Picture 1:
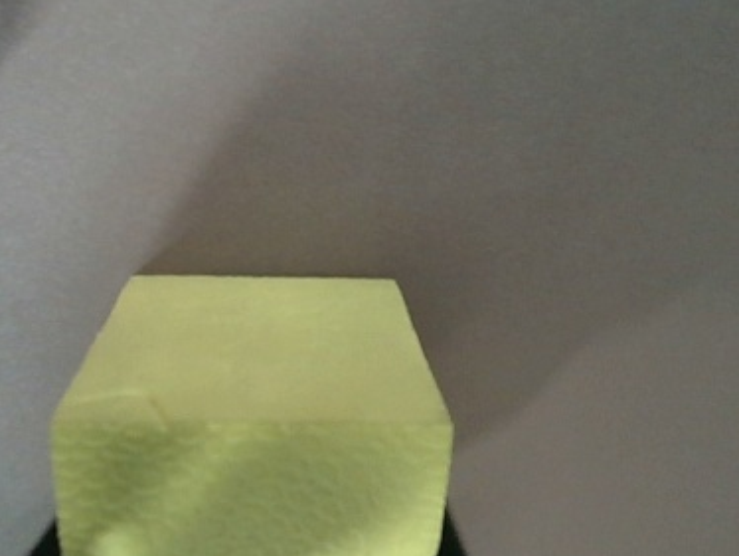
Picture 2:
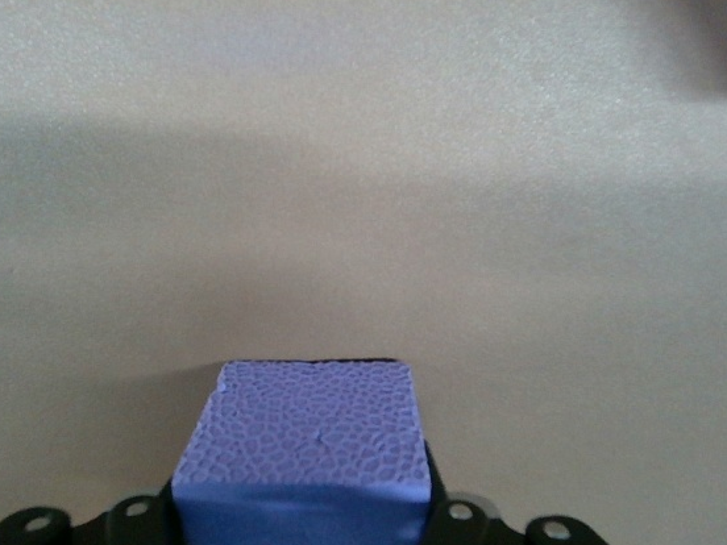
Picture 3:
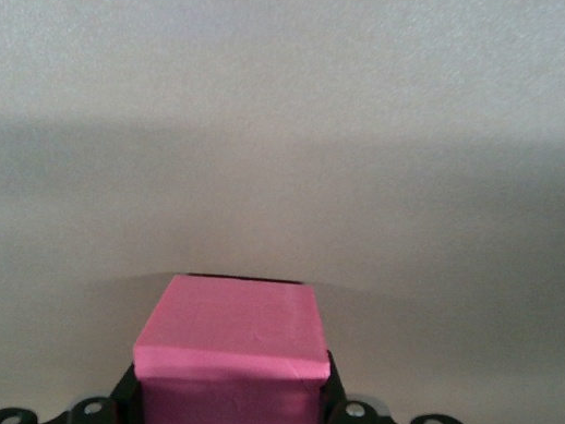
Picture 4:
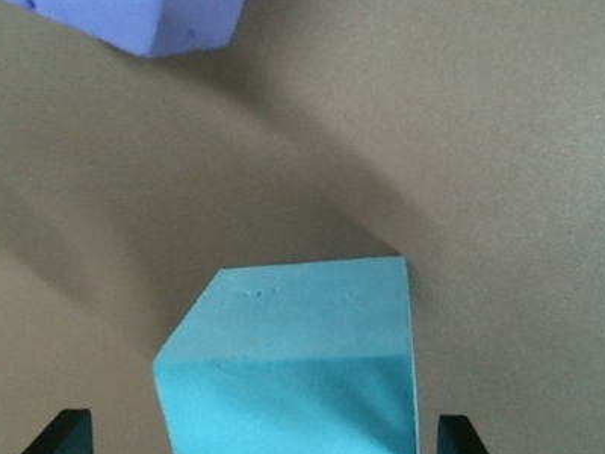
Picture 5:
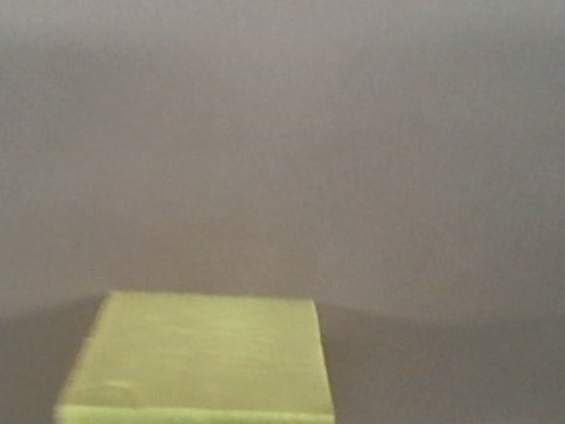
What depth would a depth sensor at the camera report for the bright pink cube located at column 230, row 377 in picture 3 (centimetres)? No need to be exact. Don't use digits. Thirteen centimetres
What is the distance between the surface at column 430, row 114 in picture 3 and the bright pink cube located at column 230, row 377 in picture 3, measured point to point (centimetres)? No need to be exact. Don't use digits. Twelve centimetres
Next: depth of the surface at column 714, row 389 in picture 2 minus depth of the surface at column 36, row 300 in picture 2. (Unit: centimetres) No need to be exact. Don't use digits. Three centimetres
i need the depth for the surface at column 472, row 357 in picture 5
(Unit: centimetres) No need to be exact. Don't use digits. Twenty-three centimetres
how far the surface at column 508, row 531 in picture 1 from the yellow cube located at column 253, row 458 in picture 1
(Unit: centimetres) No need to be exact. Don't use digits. Eleven centimetres
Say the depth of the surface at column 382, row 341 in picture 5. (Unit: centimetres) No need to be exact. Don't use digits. Twenty-three centimetres
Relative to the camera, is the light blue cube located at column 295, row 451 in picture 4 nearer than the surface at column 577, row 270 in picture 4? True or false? True
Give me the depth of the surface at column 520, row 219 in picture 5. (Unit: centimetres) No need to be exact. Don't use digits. Twenty-one centimetres
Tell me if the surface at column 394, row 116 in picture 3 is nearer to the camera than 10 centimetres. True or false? False
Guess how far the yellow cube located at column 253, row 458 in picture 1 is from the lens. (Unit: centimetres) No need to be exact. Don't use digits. Twelve centimetres
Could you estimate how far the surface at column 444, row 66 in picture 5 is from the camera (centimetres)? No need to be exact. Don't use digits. Twenty centimetres
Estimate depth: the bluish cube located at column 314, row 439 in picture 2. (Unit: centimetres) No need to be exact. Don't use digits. Thirteen centimetres
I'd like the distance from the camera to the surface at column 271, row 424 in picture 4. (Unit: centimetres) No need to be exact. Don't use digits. Fourteen centimetres
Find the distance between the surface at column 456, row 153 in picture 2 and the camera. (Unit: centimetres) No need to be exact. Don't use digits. Fifteen centimetres
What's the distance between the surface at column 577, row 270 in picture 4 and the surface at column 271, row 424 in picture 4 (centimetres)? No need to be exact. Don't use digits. Ten centimetres
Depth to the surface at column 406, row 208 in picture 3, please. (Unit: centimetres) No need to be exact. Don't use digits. Eighteen centimetres
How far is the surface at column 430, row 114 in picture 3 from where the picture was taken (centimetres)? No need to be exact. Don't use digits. Seventeen centimetres
